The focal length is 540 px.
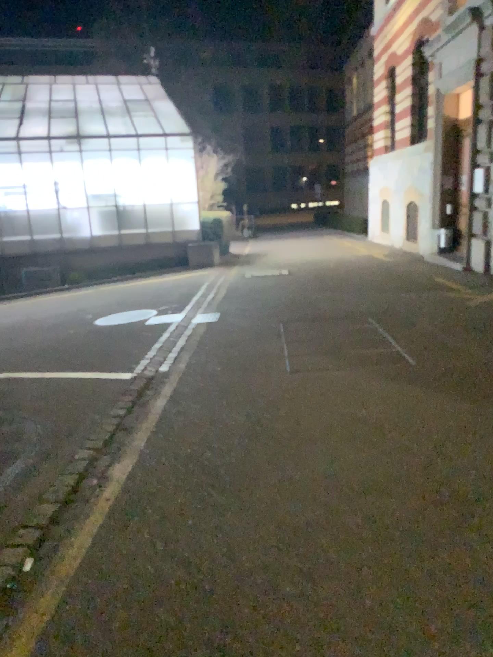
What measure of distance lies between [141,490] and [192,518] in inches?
18.4

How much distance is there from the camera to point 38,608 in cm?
214

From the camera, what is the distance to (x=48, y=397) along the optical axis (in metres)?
4.63

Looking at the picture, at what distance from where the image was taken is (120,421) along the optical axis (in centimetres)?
412

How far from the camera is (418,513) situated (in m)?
2.59

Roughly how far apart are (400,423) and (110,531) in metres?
2.00

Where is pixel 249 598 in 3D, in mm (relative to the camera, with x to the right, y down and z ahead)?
(14, 1082, 2117)

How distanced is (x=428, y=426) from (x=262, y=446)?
43.6 inches

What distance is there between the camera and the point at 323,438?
351 cm

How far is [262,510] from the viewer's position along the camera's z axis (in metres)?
2.72

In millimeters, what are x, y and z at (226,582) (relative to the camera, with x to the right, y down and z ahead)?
(-80, 1071, 2219)

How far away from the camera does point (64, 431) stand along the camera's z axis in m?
3.94

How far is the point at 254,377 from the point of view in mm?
4898

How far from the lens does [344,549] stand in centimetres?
236

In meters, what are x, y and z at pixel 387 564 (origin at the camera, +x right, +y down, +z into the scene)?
(0.59, 1.01, 2.24)

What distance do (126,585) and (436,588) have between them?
1250 mm

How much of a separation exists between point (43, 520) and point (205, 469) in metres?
0.92
